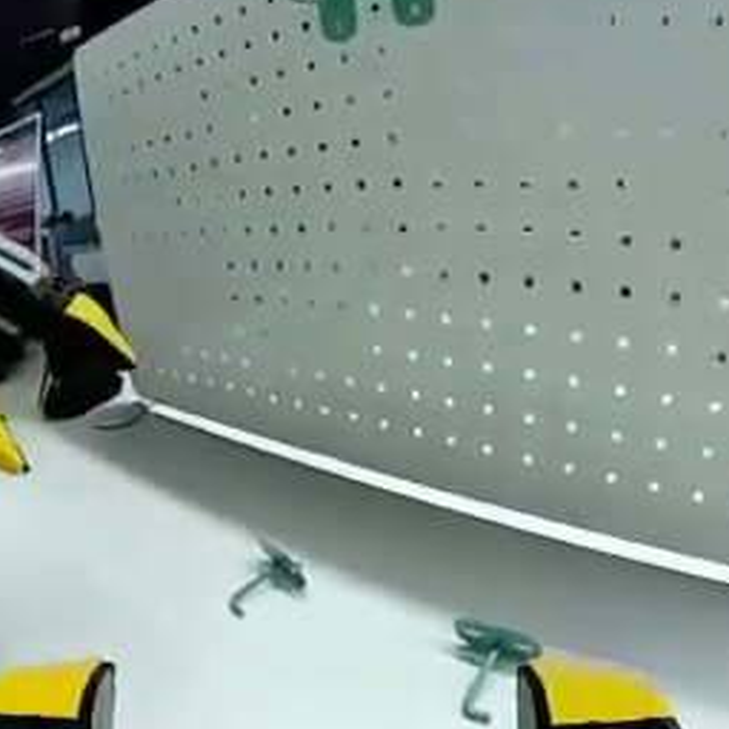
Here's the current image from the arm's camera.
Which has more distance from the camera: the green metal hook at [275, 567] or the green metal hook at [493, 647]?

green metal hook at [275, 567]

